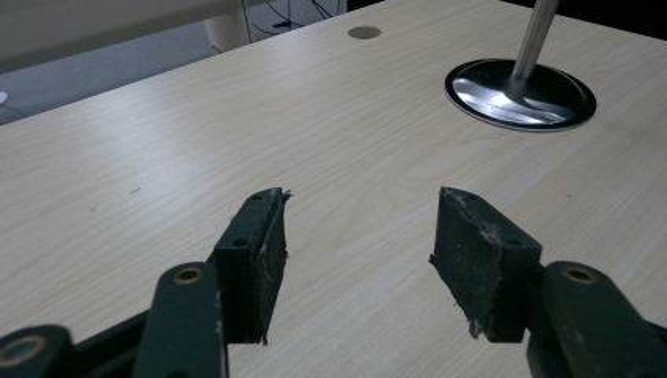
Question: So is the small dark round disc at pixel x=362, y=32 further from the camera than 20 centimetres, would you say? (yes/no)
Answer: yes

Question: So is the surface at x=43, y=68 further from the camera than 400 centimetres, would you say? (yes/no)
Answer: no

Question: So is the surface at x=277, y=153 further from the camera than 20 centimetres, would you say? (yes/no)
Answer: yes

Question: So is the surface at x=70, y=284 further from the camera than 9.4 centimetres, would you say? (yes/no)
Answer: yes

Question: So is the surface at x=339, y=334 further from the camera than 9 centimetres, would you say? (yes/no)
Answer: yes

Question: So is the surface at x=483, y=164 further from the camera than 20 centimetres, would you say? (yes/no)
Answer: yes

